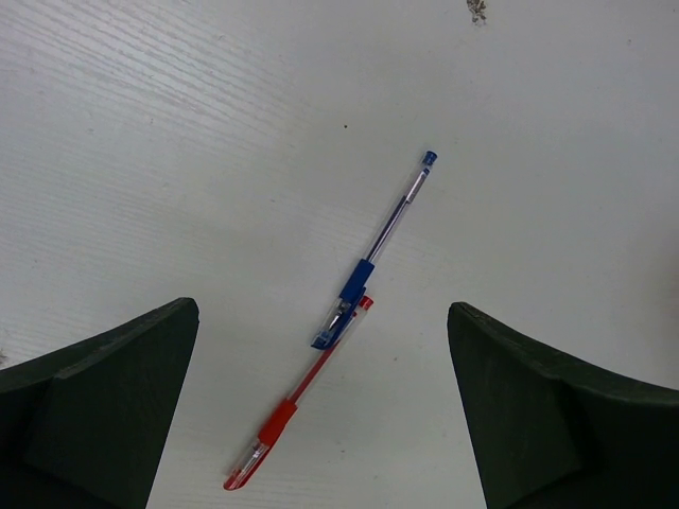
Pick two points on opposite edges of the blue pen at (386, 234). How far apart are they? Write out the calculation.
Actual size: about 14.7 cm
Edges: (319, 349), (434, 154)
Apparent size = sqrt((434 - 319)^2 + (349 - 154)^2) = 226 px
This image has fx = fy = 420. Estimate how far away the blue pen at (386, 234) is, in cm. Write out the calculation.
Distance = focal length * actual size / apparent size = 420 * 14.7 / 226 = 27.3 cm
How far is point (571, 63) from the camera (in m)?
0.301
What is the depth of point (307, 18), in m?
0.240
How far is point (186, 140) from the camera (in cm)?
22.9
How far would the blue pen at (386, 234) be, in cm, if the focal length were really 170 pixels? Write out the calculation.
Distance = focal length * actual size / apparent size = 170 * 14.7 / 226 = 11.1 cm
